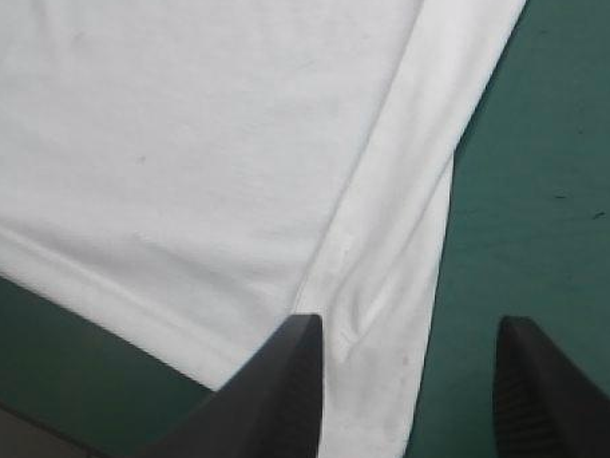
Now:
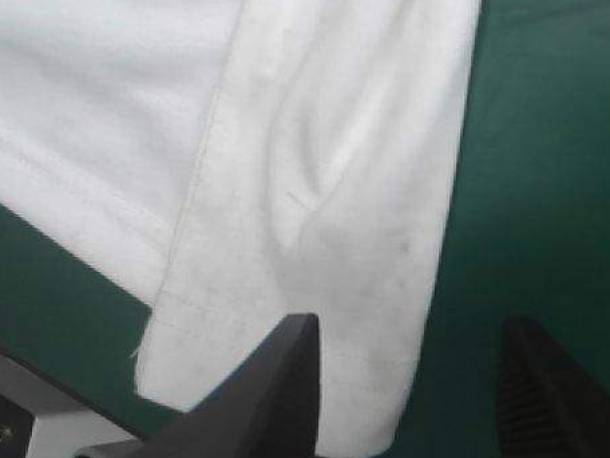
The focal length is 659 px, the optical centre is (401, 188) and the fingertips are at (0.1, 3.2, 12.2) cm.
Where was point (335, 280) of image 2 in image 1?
[367, 380]
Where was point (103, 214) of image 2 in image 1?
[217, 356]
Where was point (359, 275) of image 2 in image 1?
[380, 376]
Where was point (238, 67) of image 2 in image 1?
[318, 268]
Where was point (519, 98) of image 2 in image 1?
[462, 285]
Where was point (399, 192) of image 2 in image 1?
[403, 329]
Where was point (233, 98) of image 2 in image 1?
[313, 284]
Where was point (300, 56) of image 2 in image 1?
[353, 263]
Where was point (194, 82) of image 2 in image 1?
[286, 278]
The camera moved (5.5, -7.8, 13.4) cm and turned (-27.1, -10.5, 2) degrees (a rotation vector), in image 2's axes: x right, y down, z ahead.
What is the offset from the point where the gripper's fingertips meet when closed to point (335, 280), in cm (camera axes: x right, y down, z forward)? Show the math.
Same point in image 1: (367, 380)
Lens distortion: small
With the camera's turn undone = (367, 380) rotated by (27.1, 10.5, -2) degrees = (491, 60)
Disparity in y = 60 - 280 = -220 px
Pixels from centre = 60 - 188 = -128 px
Depth = (focal length × move down - pixels from centre × move ahead) / disparity = (659 × (-7.8) - (-128) × 13.4) / (-220) = (-5140.2 - (-1715.2)) / (-220) = -3425 / (-220) = 15.6 cm
Right of the camera = (x - centre x) × depth / focal length = (335 - 401) × 15.6 / 659 = -1.6 cm
Down from the camera = (y - centre y) × depth / focal length = (280 - 188) × 15.6 / 659 = 2.2 cm
From the fingertips = (right, down, depth) - fingertips = (-1.6, 2.2, 15.6) - (0.1, 3.2, 12.2) = (-1.7, -1.0, 3.4) cm
If I closed now, would that point be between the fingertips? no
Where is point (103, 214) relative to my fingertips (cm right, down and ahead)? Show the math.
Same point in image 1: (217, 356)
Lens distortion: small
With the camera's turn undone = (217, 356) rotated by (27.1, 10.5, -2) degrees = (345, 41)
Disparity in x = 345 - 103 = 242 px
Pixels from centre = 345 - 401 = -56 px
Depth = (focal length × move right - pixels from centre × move ahead) / disparity = (659 × 5.5 - (-56) × 13.4) / 242 = (3624.5 - (-750.4)) / 242 = 4374.9 / 242 = 18.1 cm
Right of the camera = (x - centre x) × depth / focal length = (103 - 401) × 18.1 / 659 = -8.2 cm
Down from the camera = (y - centre y) × depth / focal length = (214 - 188) × 18.1 / 659 = 0.7 cm
From the fingertips = (right, down, depth) - fingertips = (-8.2, 0.7, 18.1) - (0.1, 3.2, 12.2) = (-8.3, -2.5, 5.9) cm
If I closed now, would that point be between the fingertips? no
